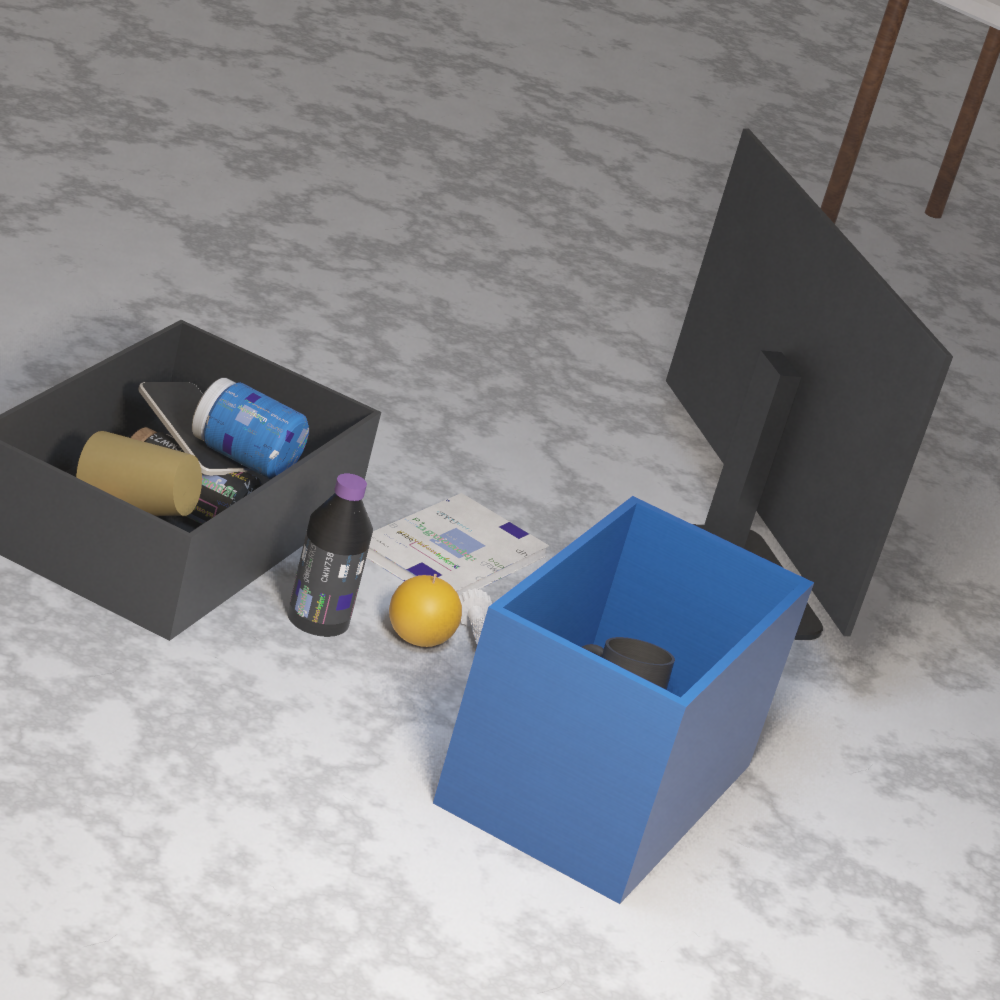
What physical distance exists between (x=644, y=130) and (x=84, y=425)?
1.59 meters

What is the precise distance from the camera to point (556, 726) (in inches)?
88.56

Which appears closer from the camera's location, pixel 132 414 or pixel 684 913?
pixel 684 913

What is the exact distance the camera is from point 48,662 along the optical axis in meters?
2.39

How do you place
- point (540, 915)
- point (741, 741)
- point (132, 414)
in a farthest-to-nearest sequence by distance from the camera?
1. point (132, 414)
2. point (741, 741)
3. point (540, 915)

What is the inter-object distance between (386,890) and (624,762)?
23.7 cm

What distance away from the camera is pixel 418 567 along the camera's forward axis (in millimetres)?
2677

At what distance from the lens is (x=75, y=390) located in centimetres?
263.9

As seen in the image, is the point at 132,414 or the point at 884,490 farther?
the point at 132,414

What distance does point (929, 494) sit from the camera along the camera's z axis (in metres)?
3.15

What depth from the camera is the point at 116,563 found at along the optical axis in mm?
2468

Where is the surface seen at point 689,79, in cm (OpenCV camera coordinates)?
(32.2, -71.6, 431.3)

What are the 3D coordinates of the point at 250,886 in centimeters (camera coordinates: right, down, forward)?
(-21.4, 33.2, 217.9)

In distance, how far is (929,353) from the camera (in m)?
2.44

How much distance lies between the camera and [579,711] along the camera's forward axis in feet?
7.32

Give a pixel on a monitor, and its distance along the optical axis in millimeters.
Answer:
(803, 385), 2676 millimeters

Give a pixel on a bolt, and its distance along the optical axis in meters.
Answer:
[474,610], 2.607 meters

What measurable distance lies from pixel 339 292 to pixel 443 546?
2.059ft

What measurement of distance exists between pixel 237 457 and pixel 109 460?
0.13 m
